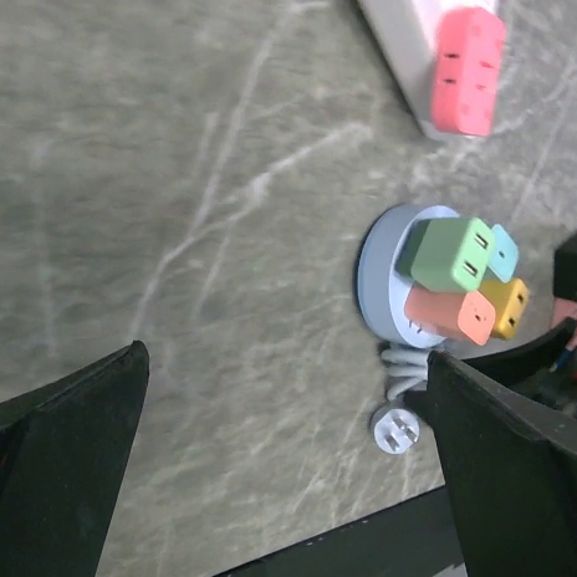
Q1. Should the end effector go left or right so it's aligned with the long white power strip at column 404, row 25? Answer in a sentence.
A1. The long white power strip at column 404, row 25 is positioned to the gripper's right.

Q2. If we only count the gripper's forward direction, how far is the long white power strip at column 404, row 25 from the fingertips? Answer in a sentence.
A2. The forward offset of the long white power strip at column 404, row 25 from the gripper's fingertips along the gripper's axis is 19.2 centimetres.

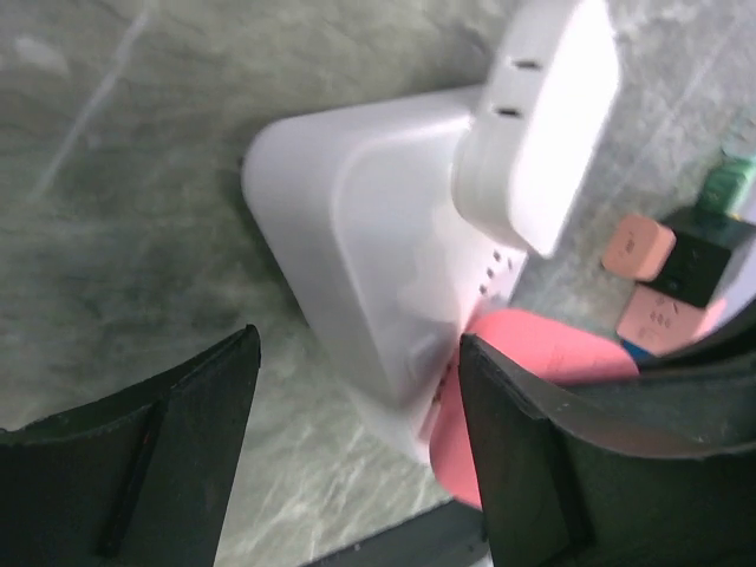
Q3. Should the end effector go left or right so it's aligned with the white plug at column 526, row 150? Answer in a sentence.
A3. The white plug at column 526, row 150 is positioned to the gripper's right.

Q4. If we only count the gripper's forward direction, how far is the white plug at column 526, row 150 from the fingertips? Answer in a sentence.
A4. The forward offset of the white plug at column 526, row 150 from the gripper's fingertips along the gripper's axis is 1.7 centimetres.

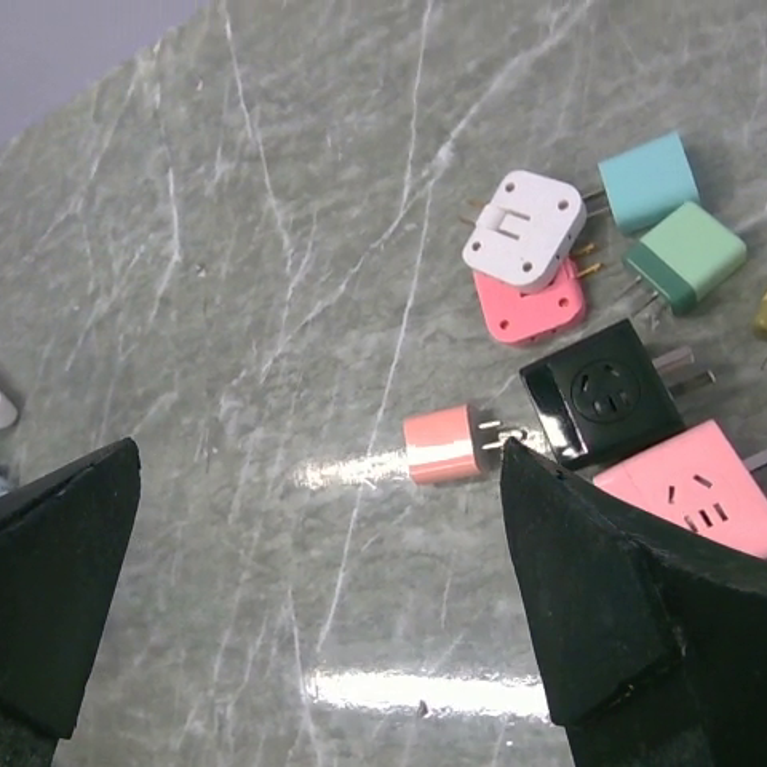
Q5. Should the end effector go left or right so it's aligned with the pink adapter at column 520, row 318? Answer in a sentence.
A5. The pink adapter at column 520, row 318 is positioned to the gripper's right.

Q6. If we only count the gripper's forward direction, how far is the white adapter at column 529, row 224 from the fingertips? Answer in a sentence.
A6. The forward offset of the white adapter at column 529, row 224 from the gripper's fingertips along the gripper's axis is 22.1 centimetres.

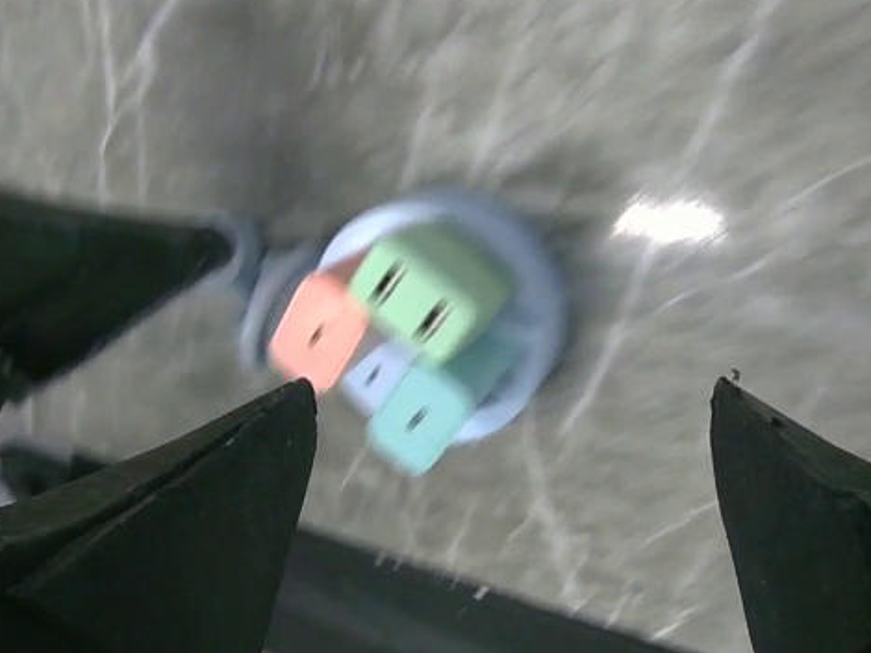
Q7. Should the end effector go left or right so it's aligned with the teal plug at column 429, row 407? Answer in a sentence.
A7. The teal plug at column 429, row 407 is positioned to the gripper's left.

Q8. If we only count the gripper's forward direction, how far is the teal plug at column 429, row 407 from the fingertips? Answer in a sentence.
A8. The forward offset of the teal plug at column 429, row 407 from the gripper's fingertips along the gripper's axis is 5.1 centimetres.

